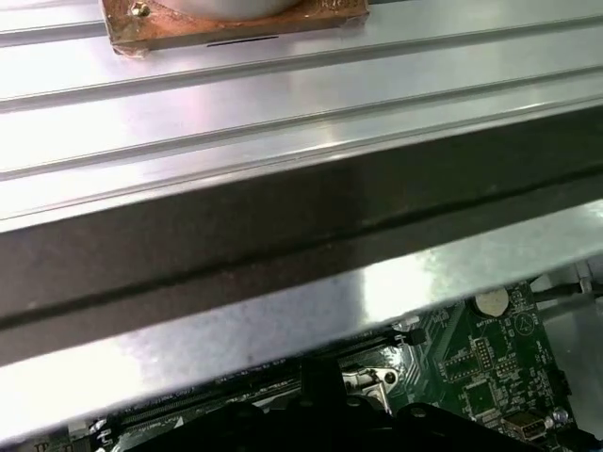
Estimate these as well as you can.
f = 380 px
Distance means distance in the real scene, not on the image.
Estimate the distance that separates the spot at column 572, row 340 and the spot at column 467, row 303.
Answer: About 3.3 inches, straight-line.
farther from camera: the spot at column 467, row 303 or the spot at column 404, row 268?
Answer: Looks like the spot at column 467, row 303.
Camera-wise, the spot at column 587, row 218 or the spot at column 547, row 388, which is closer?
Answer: The spot at column 587, row 218 is in front.
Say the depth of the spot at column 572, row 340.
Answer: 8.9 inches, roughly.
